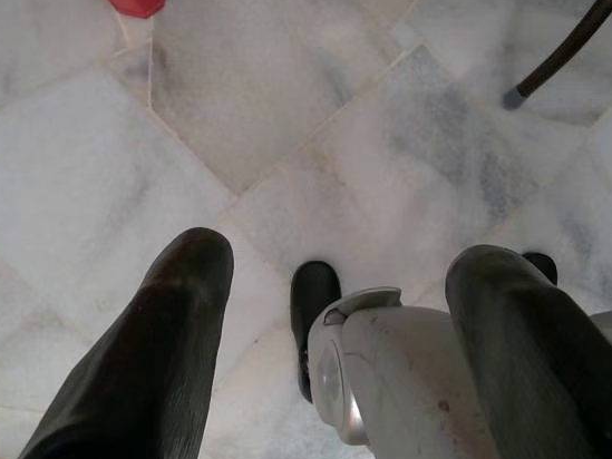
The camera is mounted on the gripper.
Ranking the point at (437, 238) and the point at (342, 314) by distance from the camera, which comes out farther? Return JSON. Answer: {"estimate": "point at (437, 238)"}
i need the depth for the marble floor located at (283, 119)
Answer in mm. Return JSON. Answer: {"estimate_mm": 632}
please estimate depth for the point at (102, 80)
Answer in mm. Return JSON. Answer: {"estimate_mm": 622}
